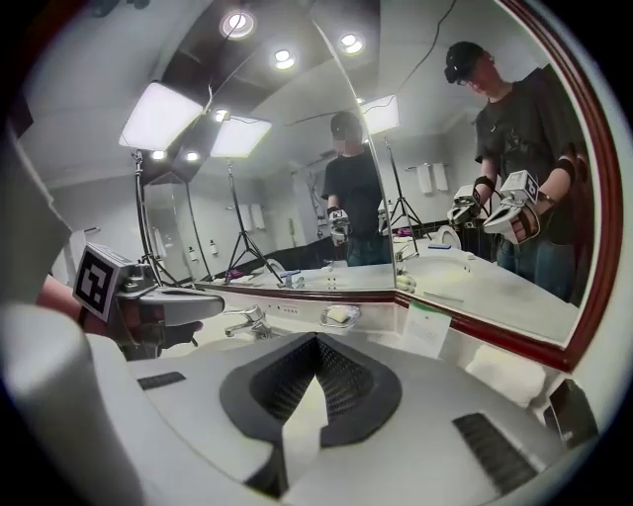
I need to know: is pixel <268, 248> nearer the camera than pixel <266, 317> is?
no
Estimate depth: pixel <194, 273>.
4.4ft
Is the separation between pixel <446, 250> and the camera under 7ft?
yes
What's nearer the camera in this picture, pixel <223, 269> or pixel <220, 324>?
pixel <220, 324>
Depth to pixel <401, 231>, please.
5.7ft
